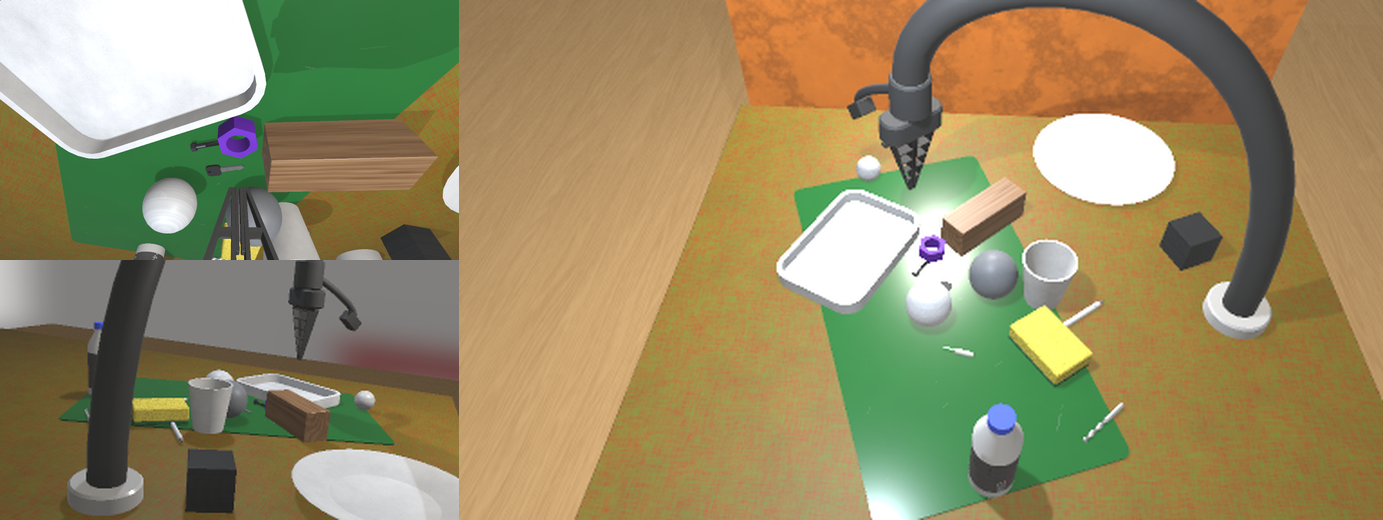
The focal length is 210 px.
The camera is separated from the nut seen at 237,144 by 235 millimetres.
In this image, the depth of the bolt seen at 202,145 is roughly 240 millimetres.
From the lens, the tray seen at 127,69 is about 186 millimetres away.
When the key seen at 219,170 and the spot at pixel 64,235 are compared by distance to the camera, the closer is the key seen at 219,170.
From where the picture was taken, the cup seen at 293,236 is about 279 millimetres away.
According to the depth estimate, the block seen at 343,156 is 185 millimetres from the camera.
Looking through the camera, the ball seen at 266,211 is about 249 millimetres away.
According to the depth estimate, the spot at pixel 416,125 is 230 millimetres from the camera.
